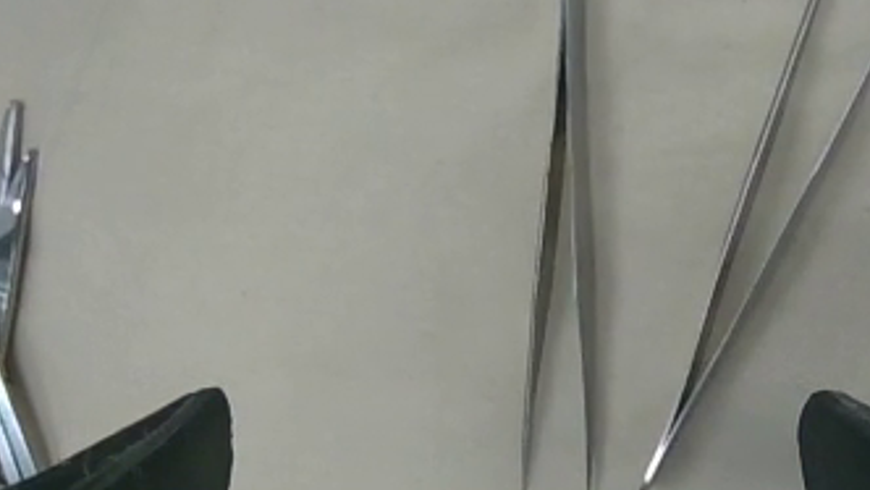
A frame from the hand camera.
How far is the thin silver instrument at (569, 134) from the end of the gripper fingers?
A: 188 millimetres
B: 43 millimetres
C: 90 millimetres
D: 20 millimetres
-> C: 90 millimetres
